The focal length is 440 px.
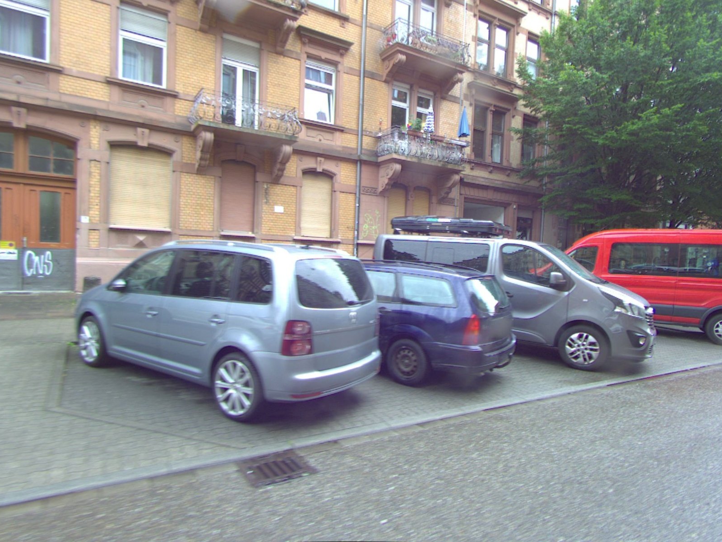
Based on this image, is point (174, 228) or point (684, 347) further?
point (174, 228)

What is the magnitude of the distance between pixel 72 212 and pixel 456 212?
1349 centimetres

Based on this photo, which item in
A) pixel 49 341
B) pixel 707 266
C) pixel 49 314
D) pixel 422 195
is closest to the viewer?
pixel 49 341

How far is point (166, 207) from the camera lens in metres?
12.7

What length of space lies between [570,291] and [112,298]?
21.2ft

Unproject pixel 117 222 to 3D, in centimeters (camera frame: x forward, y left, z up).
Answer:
(1187, 657, 125)

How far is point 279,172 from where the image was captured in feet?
46.1

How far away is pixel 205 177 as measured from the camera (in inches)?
517

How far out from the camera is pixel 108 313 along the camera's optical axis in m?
5.25

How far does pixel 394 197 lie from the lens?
1687 cm

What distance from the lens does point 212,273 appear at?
176 inches

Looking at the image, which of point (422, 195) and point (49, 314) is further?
point (422, 195)

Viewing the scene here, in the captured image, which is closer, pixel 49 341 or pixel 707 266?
pixel 49 341

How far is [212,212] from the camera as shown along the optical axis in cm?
1327

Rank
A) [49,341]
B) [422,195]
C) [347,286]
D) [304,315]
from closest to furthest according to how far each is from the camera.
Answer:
[304,315] < [347,286] < [49,341] < [422,195]

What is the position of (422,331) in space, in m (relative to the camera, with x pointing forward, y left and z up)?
(5.43, -0.75, -0.71)

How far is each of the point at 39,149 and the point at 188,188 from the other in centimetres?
500

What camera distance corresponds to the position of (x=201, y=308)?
4405 millimetres

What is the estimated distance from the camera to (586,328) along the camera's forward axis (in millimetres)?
6889

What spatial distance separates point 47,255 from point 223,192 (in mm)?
4889

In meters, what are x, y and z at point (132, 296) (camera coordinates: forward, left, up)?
(5.03, 2.61, -0.28)

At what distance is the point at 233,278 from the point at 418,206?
13879 millimetres

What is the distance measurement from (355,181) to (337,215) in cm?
133
